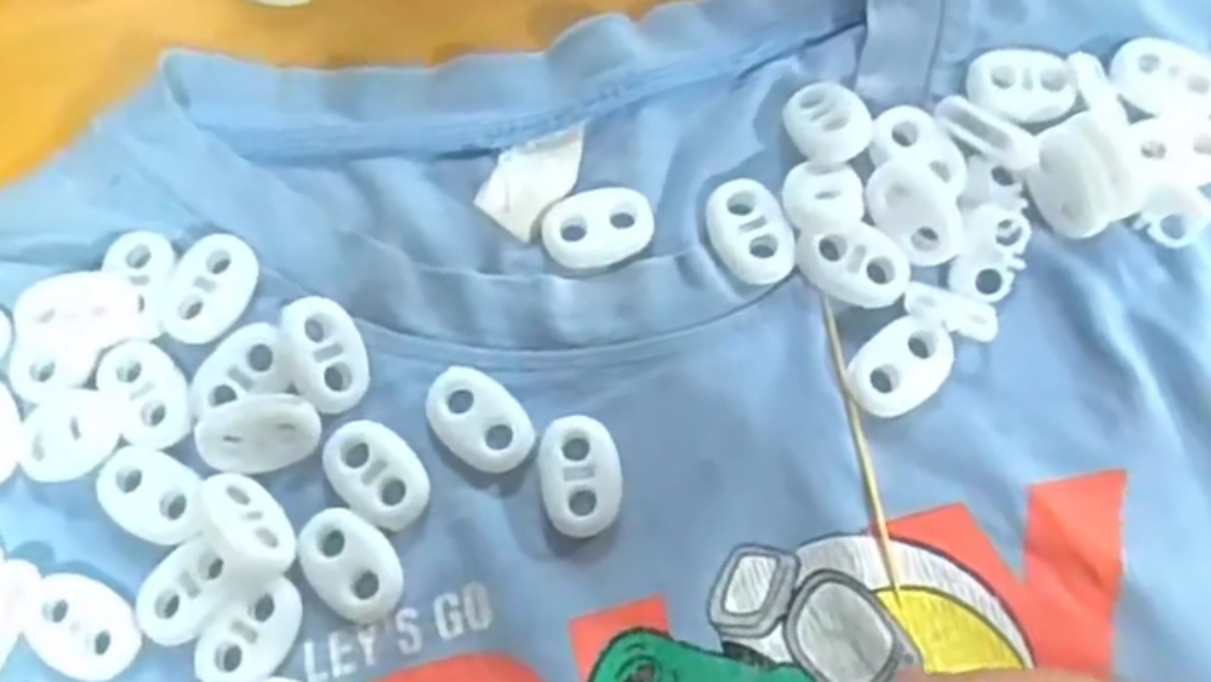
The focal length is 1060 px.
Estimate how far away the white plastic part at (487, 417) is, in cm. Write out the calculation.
Opposite edges: (437, 377), (522, 461)
True size ≈ 2.3 cm
Size in pixels = √((522 - 437)² + (461 - 377)²) = 120 px
Depth = focal length × true size / size in pixels = 1060 × 2.3 / 120 = 20.3 cm
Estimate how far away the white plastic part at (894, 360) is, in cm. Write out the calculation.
Opposite edges: (857, 402), (946, 330)
True size ≈ 2.2 cm
Size in pixels = √((946 - 857)² + (402 - 330)²) = 114 px
Depth = focal length × true size / size in pixels = 1060 × 2.2 / 114 = 20.5 cm
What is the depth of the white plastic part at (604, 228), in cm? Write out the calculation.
Opposite edges: (540, 228), (654, 228)
True size ≈ 2.3 cm
Size in pixels = 654 - 540 = 114 px
Depth = focal length × true size / size in pixels = 1060 × 2.3 / 114 = 21.4 cm
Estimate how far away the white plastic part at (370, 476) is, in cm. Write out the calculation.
Opposite edges: (335, 430), (418, 518)
True size ≈ 2.2 cm
Size in pixels = √((418 - 335)² + (518 - 430)²) = 121 px
Depth = focal length × true size / size in pixels = 1060 × 2.2 / 121 = 19.3 cm
